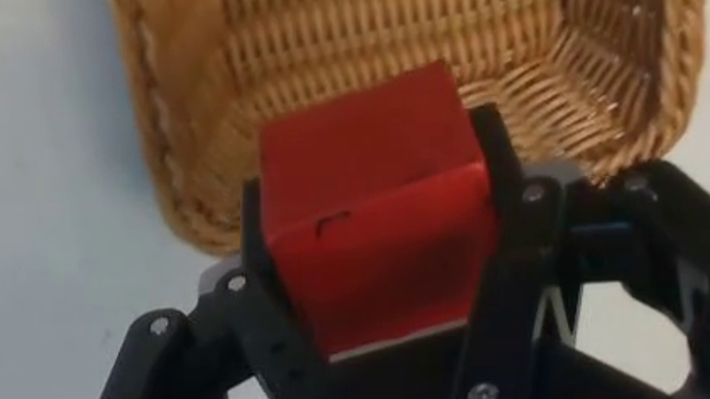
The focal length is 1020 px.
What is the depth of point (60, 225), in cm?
44.5
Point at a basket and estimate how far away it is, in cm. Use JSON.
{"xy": [259, 10], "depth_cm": 38.0}
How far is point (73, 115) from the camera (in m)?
0.41
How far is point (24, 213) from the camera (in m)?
0.44
